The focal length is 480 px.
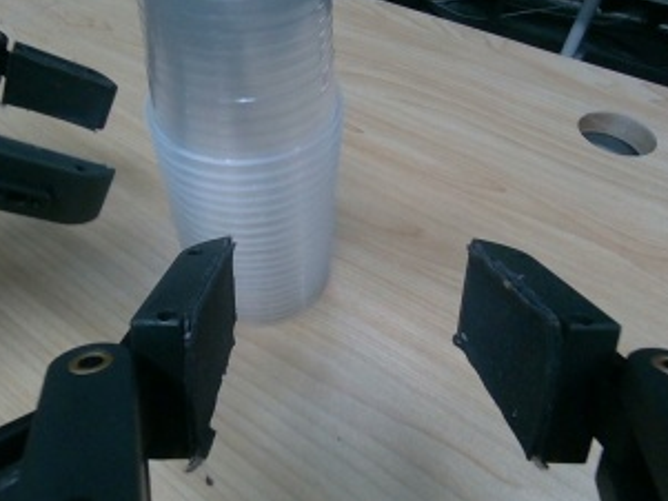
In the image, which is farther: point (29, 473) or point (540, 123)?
point (540, 123)

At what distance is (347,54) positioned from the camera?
1.289 feet

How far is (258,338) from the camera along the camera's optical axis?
220 millimetres

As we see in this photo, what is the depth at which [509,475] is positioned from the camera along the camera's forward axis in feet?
0.62

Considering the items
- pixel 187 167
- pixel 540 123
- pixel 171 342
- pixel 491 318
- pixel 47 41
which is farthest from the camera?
pixel 47 41

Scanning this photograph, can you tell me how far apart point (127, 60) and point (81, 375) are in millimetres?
372

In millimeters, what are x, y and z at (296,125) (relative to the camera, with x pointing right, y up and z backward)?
(-12, 40, -155)

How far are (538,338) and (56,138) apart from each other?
32.2 centimetres

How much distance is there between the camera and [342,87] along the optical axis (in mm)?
360

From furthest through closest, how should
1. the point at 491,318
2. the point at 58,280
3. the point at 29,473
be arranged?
the point at 58,280 > the point at 491,318 > the point at 29,473

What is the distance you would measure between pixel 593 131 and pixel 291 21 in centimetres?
30.5

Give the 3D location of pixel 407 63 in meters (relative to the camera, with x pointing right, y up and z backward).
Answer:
(0.057, 0.149, -0.388)

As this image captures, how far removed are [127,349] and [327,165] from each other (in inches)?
4.82

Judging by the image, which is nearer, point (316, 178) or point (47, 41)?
point (316, 178)

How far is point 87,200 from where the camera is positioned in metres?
0.16

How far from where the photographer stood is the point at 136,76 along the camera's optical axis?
35.5 cm

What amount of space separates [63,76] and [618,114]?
356 millimetres

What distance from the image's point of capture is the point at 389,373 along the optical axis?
0.21 m

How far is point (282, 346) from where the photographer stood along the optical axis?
0.715 feet

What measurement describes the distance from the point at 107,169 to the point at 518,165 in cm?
24.9

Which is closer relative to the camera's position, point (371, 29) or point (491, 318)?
point (491, 318)

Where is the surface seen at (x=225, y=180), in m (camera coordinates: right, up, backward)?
(-0.037, 0.024, -0.160)

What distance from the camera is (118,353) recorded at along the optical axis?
0.221ft
